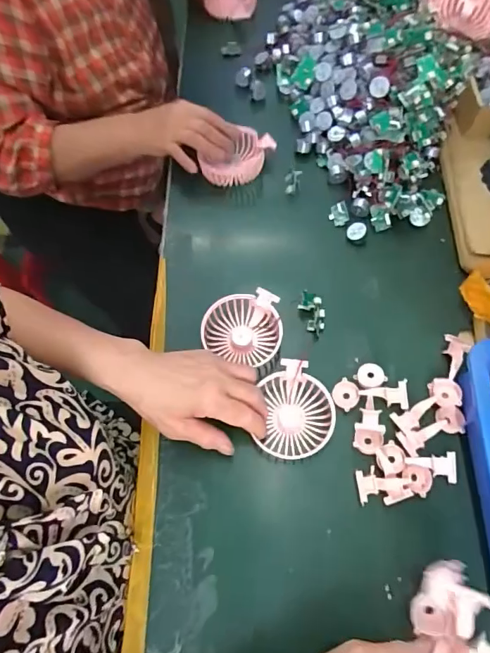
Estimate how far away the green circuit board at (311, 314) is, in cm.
52.4
